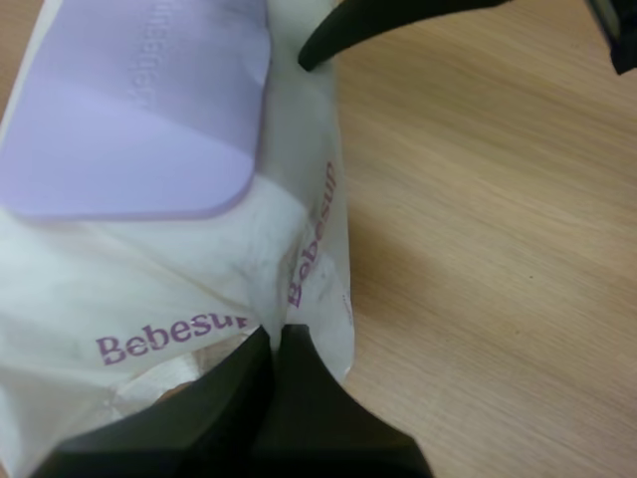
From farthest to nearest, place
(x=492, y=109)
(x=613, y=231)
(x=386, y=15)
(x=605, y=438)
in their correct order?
(x=492, y=109) → (x=613, y=231) → (x=605, y=438) → (x=386, y=15)

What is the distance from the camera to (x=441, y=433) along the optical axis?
15.9 centimetres

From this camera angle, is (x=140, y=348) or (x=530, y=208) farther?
(x=530, y=208)

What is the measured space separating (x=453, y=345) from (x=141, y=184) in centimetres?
14.1

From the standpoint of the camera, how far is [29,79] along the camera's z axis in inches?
4.48

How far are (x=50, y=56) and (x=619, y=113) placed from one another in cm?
28.0

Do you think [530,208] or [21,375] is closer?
[21,375]

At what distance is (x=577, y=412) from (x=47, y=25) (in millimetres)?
250

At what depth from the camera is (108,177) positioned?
100 mm

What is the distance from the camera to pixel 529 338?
0.175 m

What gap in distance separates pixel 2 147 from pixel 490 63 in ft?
0.800

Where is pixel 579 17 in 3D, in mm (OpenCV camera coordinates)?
(168, -146, 253)

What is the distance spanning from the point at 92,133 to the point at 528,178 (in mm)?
200

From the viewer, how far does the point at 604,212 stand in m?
0.201

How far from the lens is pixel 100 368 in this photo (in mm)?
114

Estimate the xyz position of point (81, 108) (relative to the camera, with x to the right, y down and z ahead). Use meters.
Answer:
(-0.069, -0.037, 0.108)

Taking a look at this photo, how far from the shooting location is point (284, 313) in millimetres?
115

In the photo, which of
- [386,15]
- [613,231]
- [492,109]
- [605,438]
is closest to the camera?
[386,15]

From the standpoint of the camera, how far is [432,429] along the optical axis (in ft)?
0.523

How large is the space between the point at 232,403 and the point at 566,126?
0.235 meters

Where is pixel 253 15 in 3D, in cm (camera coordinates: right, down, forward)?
(-2.5, -7.6, 13.1)

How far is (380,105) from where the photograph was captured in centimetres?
21.9
